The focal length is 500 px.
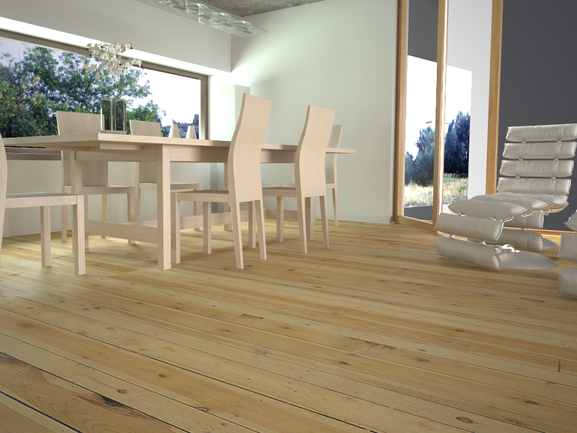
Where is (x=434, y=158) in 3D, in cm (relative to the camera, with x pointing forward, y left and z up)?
(452, -132, 39)

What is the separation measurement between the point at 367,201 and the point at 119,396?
433cm

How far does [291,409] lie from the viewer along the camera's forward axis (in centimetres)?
124

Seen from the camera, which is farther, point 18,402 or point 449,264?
point 449,264

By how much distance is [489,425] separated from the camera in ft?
3.84

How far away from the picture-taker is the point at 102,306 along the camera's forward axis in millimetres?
2134

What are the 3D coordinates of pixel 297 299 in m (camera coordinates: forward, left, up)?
(2.28, -0.04, -0.44)

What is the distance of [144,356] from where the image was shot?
1.58m

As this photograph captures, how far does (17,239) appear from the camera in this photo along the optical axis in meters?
4.02

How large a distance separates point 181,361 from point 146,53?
444 cm

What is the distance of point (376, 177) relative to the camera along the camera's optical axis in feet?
17.5

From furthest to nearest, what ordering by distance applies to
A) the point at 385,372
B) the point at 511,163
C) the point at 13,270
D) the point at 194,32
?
the point at 194,32
the point at 511,163
the point at 13,270
the point at 385,372

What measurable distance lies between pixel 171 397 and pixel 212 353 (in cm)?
31

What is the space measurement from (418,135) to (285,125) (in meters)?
1.74

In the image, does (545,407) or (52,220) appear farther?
(52,220)

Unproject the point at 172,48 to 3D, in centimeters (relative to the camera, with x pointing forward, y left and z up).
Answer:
(554, 129, 170)

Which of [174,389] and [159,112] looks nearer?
[174,389]

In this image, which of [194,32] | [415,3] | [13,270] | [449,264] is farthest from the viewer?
[194,32]

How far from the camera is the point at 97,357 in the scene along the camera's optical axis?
1572 mm

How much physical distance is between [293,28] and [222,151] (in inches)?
123

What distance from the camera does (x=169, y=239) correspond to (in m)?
2.91

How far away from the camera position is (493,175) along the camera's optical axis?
480 centimetres

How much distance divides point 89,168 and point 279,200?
1532 mm
